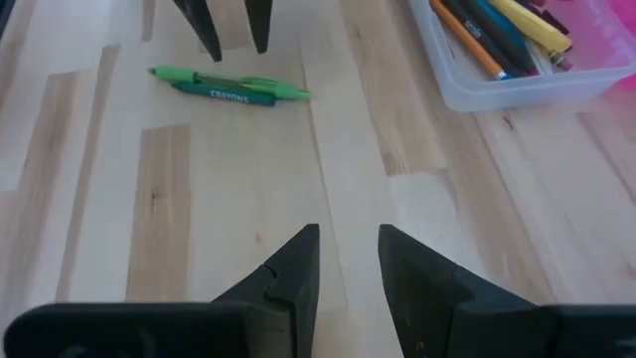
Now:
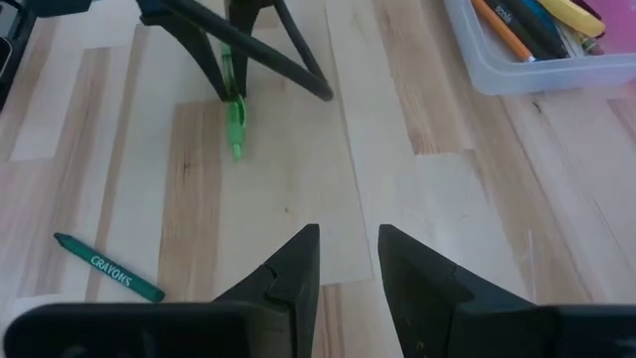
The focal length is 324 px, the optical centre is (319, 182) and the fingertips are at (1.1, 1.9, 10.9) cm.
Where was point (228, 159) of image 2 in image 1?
[196, 187]
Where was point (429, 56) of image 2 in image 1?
[401, 73]
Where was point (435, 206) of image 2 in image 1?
[408, 227]
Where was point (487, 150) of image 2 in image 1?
[460, 169]
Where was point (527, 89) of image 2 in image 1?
[498, 106]
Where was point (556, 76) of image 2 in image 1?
[525, 93]
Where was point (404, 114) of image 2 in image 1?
[377, 134]
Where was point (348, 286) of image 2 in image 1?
[322, 316]
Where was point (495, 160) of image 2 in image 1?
[468, 179]
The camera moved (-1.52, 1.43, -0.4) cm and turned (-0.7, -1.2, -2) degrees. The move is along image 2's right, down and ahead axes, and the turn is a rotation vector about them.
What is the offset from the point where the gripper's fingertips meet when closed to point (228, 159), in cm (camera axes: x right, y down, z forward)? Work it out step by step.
In image 1: (196, 187)
Lens distortion: small
Without the rotation = (196, 187) rotated by (0.7, 1.2, 2) degrees = (204, 179)
Parallax in x = 204 - 228 = -24 px
Pixels from centre = 204 - 319 = -115 px
Depth = (focal length * move right - pixels from centre * move ahead) / parallax = (324 * (-1.52) - (-115) * (-0.4)) / (-24) = (-492.48 - 46) / (-24) = -538.48 / (-24) = 22.4 cm
Right of the camera = (x - centre x) * depth / focal length = (228 - 319) * 22.4 / 324 = -6.3 cm
Down from the camera = (y - centre y) * depth / focal length = (159 - 182) * 22.4 / 324 = -1.6 cm
Offset = (right, down, depth) - fingertips = (-6.3, -1.6, 22.4) - (1.1, 1.9, 10.9) = (-7.4, -3.5, 11.5) cm
Would closing now pinch that exact spot? no
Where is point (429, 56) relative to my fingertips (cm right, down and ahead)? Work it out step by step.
In image 1: (401, 73)
Lens distortion: small
Without the rotation = (401, 73) rotated by (0.7, 1.2, 2) degrees = (412, 71)
Parallax in x = 412 - 429 = -17 px
Pixels from centre = 412 - 319 = 93 px
Depth = (focal length * move right - pixels from centre * move ahead) / parallax = (324 * (-1.52) - 93 * (-0.4)) / (-17) = (-492.48 - (-37.2)) / (-17) = -455.28 / (-17) = 26.8 cm
Right of the camera = (x - centre x) * depth / focal length = (429 - 319) * 26.8 / 324 = 9.1 cm
Down from the camera = (y - centre y) * depth / focal length = (56 - 182) * 26.8 / 324 = -10.4 cm
Offset = (right, down, depth) - fingertips = (9.1, -10.4, 26.8) - (1.1, 1.9, 10.9) = (8.0, -12.3, 15.9) cm
Would closing now pinch that exact spot? no
